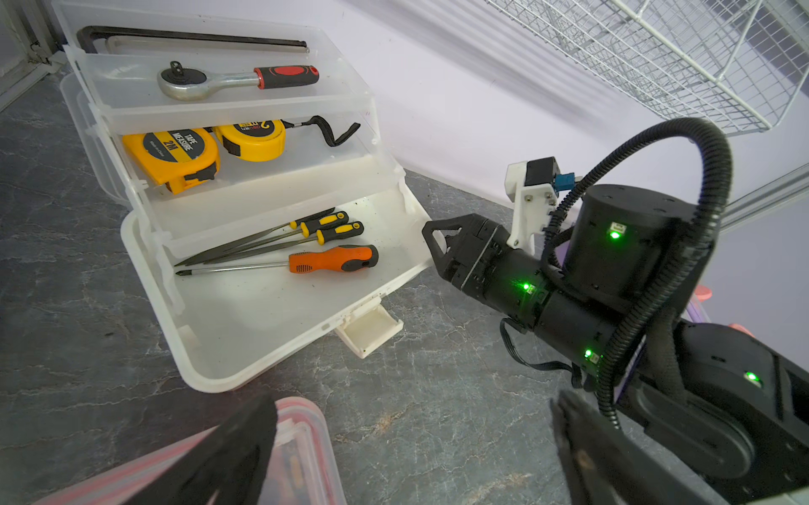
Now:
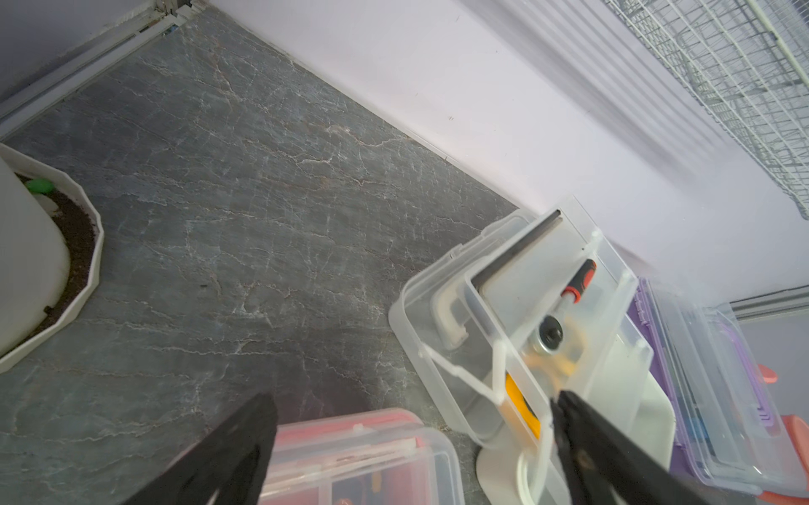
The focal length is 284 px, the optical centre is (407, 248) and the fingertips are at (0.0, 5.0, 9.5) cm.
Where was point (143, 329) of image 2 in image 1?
[41, 393]
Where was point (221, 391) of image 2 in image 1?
[141, 435]
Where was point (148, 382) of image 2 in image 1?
[53, 445]
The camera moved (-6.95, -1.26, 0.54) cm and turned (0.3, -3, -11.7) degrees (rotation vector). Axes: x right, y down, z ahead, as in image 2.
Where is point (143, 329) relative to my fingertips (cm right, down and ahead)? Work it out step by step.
In image 1: (41, 393)
Lens distortion: small
With the camera's turn undone = (41, 393) rotated by (-0.3, 3, 11.7) degrees = (57, 314)
Disparity in x = 57 - 143 = -86 px
Pixels from centre = 57 - 407 = -350 px
Depth = (focal length × move right - pixels from centre × move ahead) / disparity = (284 × (-6.95) - (-350) × 0.54) / (-86) = (-1973.8 - (-189)) / (-86) = -1784.8 / (-86) = 20.8 cm
Right of the camera ≈ -19.4 cm
Down from the camera ≈ 5.5 cm
Offset = (right, down, depth) - fingertips = (-19.4, 5.5, 20.8) - (0.0, 5.0, 9.5) = (-19.4, 0.5, 11.3) cm
Would closing now pinch that exact spot? no
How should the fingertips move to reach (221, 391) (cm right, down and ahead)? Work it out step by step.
In image 1: (141, 435)
Lens distortion: small
With the camera's turn undone = (141, 435) rotated by (-0.3, 3, 11.7) degrees = (137, 374)
Disparity in x = 137 - 221 = -84 px
Pixels from centre = 137 - 407 = -270 px
Depth = (focal length × move right - pixels from centre × move ahead) / disparity = (284 × (-6.95) - (-270) × 0.54) / (-84) = (-1973.8 - (-145.8)) / (-84) = -1828 / (-84) = 21.8 cm
Right of the camera ≈ -14.3 cm
Down from the camera ≈ 10.2 cm
Offset = (right, down, depth) - fingertips = (-14.3, 10.2, 21.8) - (0.0, 5.0, 9.5) = (-14.3, 5.2, 12.3) cm
Would closing now pinch that exact spot? no
